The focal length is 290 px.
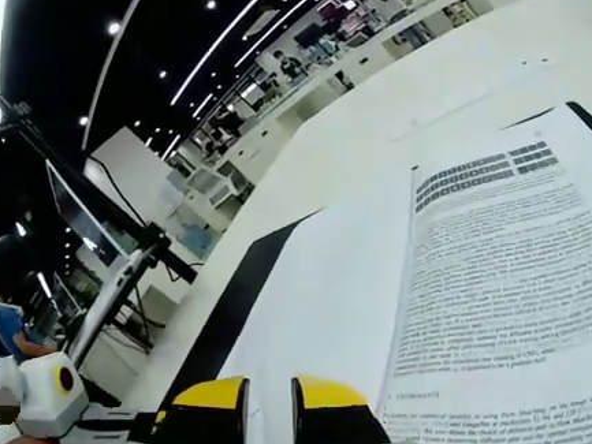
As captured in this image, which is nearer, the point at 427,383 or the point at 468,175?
the point at 427,383

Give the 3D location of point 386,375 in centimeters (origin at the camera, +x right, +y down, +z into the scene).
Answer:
(5.1, 8.1, 13.6)

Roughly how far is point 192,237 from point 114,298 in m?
3.646

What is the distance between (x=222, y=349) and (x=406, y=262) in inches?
8.54

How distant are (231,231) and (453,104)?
505 mm

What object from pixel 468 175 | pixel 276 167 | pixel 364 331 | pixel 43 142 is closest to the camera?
pixel 364 331

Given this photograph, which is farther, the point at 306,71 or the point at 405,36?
the point at 306,71

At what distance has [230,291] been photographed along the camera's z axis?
0.394m

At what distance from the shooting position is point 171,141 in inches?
200.81

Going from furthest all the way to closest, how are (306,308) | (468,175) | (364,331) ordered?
1. (306,308)
2. (468,175)
3. (364,331)

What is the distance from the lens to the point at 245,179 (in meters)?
3.236

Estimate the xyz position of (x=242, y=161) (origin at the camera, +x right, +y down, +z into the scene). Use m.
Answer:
(-0.525, -0.613, 2.844)

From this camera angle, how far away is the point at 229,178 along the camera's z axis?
312.3cm

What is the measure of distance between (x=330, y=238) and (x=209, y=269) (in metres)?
0.326

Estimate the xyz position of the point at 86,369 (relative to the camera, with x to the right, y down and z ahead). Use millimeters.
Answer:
(-1195, 828, 1180)

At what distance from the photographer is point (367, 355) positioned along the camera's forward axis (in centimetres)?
15.5

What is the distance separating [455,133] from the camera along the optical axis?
277 millimetres

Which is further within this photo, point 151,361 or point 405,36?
point 405,36

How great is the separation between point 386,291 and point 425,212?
7.4cm

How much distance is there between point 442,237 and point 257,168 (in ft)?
8.981

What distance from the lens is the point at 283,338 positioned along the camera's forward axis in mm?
228

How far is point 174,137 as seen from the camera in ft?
16.753

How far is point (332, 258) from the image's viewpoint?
0.877 feet
